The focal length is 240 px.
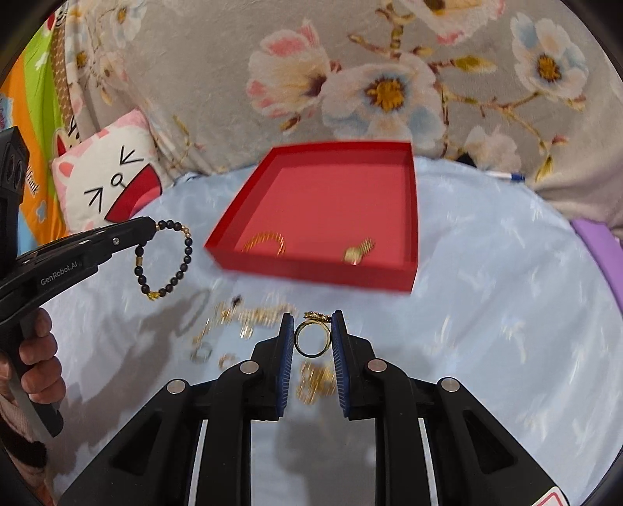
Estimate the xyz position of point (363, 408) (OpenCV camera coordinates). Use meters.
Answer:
(0.016, 0.046, 0.065)

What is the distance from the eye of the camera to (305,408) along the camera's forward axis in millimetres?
170

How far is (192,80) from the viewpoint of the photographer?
0.359 metres

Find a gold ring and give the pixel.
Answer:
(311, 338)

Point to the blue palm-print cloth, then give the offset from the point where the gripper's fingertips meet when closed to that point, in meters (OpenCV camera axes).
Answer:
(506, 311), offset (0.202, 0.016, 0.060)

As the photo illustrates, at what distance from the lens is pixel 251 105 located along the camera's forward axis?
1.319ft

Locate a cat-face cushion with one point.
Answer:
(105, 179)

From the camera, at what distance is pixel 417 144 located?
0.384 m

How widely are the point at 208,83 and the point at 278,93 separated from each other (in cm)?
16.3

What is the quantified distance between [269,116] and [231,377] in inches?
19.12

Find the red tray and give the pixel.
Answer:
[412,210]

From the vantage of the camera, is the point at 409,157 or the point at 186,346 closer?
the point at 186,346

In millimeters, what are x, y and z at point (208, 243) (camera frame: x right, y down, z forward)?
(-130, -22, 279)

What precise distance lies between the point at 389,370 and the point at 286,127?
0.482 m

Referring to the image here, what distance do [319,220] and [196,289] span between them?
190mm

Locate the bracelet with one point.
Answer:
[183,257]

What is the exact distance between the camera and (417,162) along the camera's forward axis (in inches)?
15.23

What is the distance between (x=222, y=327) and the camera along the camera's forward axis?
241mm

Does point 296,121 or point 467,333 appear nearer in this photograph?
point 467,333

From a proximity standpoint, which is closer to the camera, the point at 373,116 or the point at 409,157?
the point at 409,157

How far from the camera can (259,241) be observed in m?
0.325

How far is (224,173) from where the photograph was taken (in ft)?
1.798
